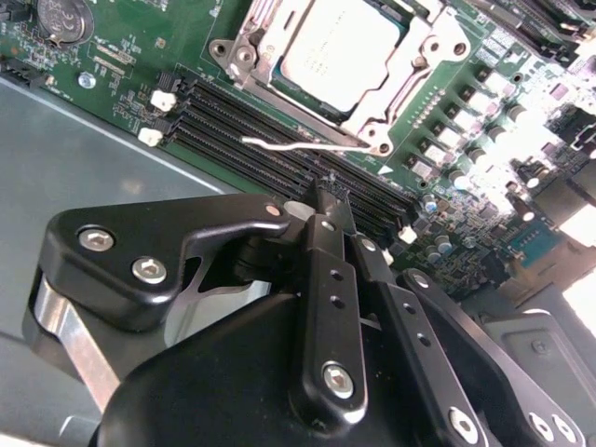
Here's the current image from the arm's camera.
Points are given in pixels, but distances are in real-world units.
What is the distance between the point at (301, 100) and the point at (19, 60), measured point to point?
14.0 centimeters
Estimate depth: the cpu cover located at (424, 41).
15.9 centimeters
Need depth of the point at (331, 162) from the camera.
19.5 centimeters
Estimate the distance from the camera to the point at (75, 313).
6.8 centimeters
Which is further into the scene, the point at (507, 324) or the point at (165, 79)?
The point at (507, 324)
